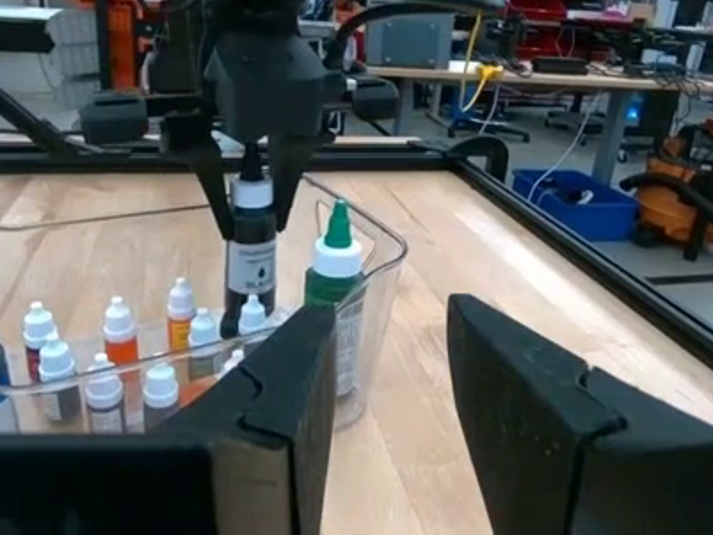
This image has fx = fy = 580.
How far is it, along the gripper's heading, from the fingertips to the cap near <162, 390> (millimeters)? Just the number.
113
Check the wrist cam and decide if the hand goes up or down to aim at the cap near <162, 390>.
down
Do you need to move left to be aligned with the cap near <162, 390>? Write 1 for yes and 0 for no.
1
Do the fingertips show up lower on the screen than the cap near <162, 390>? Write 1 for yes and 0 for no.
0
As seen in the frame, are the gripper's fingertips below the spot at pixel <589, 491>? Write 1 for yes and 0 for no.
0
